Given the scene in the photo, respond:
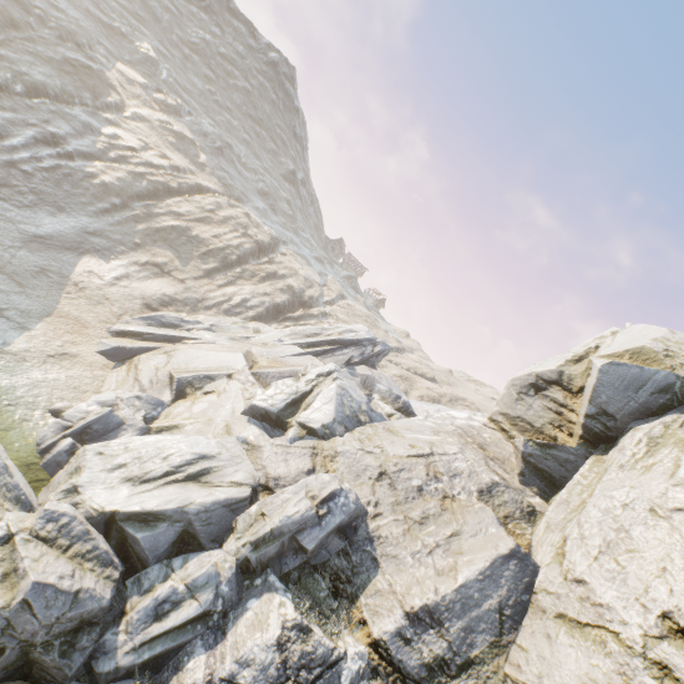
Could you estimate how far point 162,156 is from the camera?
42.8 meters

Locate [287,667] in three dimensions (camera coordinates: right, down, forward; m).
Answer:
(-1.36, 8.02, 9.35)

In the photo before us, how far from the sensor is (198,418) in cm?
1801

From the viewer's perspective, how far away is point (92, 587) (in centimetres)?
912

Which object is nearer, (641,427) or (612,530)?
(612,530)

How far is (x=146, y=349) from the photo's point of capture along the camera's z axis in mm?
23447

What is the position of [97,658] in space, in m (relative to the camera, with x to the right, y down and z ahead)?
(-5.92, 7.68, 9.07)

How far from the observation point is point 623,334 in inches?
734

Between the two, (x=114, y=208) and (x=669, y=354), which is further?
(x=114, y=208)

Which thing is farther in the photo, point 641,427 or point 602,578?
point 641,427

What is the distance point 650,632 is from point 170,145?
55.6 m

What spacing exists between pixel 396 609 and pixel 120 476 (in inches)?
374

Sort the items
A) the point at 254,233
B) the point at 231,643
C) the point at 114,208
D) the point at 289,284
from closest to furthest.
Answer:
the point at 231,643
the point at 114,208
the point at 289,284
the point at 254,233

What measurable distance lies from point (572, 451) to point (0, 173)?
1422 inches

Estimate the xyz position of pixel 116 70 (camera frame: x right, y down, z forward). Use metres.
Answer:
(-26.63, -31.80, 47.89)

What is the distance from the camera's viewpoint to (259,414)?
18.1 meters

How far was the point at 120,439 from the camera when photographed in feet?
47.5

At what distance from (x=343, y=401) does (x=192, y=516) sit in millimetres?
8706

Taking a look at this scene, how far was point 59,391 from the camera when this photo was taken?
17751mm

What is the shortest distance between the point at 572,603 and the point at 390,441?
325 inches

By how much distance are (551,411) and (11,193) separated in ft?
112

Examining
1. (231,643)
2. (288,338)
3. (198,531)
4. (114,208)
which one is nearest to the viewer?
(231,643)

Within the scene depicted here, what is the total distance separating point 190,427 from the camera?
1736 cm
